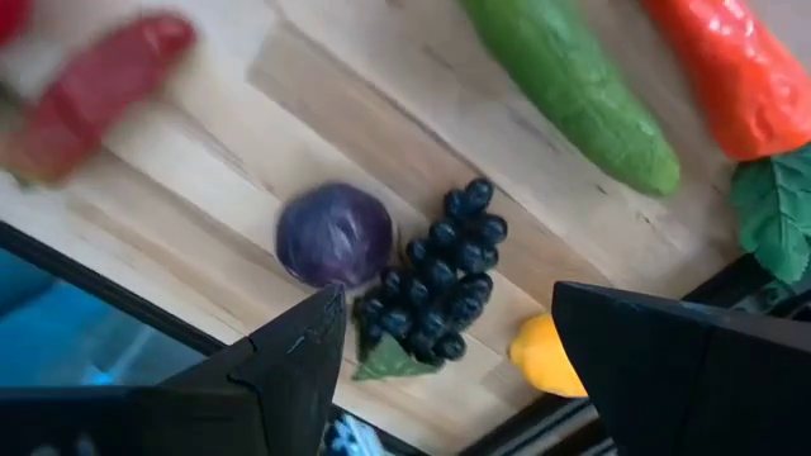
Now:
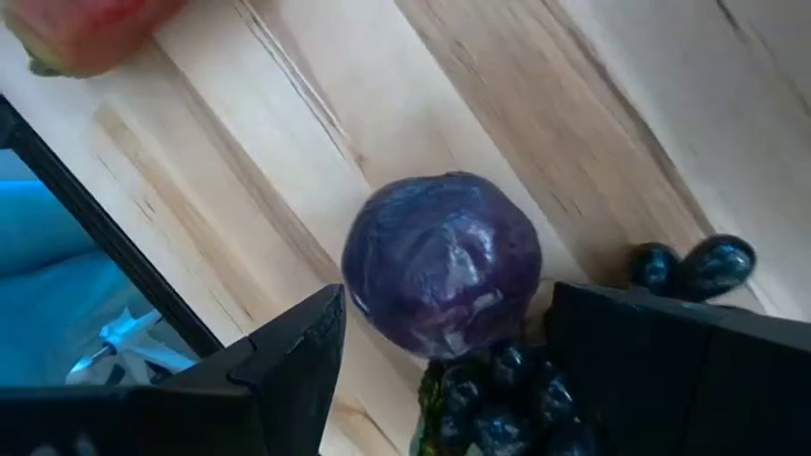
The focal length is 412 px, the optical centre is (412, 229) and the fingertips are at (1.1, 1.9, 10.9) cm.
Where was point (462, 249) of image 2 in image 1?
[339, 228]
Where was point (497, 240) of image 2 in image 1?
[356, 217]
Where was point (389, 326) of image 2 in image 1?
[313, 280]
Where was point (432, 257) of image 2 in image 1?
[324, 237]
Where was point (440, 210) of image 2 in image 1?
[321, 208]
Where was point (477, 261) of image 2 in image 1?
[348, 232]
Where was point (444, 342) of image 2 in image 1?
[347, 281]
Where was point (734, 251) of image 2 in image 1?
[483, 186]
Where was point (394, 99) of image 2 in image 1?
[282, 148]
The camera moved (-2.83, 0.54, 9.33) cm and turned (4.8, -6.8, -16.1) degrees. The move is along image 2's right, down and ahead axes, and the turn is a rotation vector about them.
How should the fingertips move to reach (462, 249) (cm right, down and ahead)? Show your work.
In image 1: (339, 228)
Lens distortion: small
Without the rotation = (339, 228) rotated by (-4.8, 6.8, 16.1) degrees = (386, 249)
Parallax in x = 386 - 462 = -76 px
Pixels from centre = 386 - 412 = -26 px
Depth = (focal length * move right - pixels from centre * move ahead) / parallax = (412 * (-2.83) - (-26) * 9.33) / (-76) = (-1165.96 - (-242.58)) / (-76) = -923.38 / (-76) = 12.1 cm
Right of the camera = (x - centre x) * depth / focal length = (462 - 412) * 12.1 / 412 = 1.5 cm
Down from the camera = (y - centre y) * depth / focal length = (249 - 229) * 12.1 / 412 = 0.6 cm
Offset = (right, down, depth) - fingertips = (1.5, 0.6, 12.1) - (1.1, 1.9, 10.9) = (0.4, -1.3, 1.2) cm
Between the fingers? no
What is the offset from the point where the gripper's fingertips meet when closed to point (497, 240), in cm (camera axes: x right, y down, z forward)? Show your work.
In image 1: (356, 217)
Lens distortion: small
Without the rotation = (356, 217) rotated by (-4.8, 6.8, 16.1) degrees = (405, 243)
Parallax in x = 405 - 497 = -92 px
Pixels from centre = 405 - 412 = -7 px
Depth = (focal length * move right - pixels from centre * move ahead) / parallax = (412 * (-2.83) - (-7) * 9.33) / (-92) = (-1165.96 - (-65.31)) / (-92) = -1100.65 / (-92) = 12.0 cm
Right of the camera = (x - centre x) * depth / focal length = (497 - 412) * 12.0 / 412 = 2.5 cm
Down from the camera = (y - centre y) * depth / focal length = (240 - 229) * 12.0 / 412 = 0.3 cm
Offset = (right, down, depth) - fingertips = (2.5, 0.3, 12.0) - (1.1, 1.9, 10.9) = (1.4, -1.6, 1.1) cm
Between the fingers? no
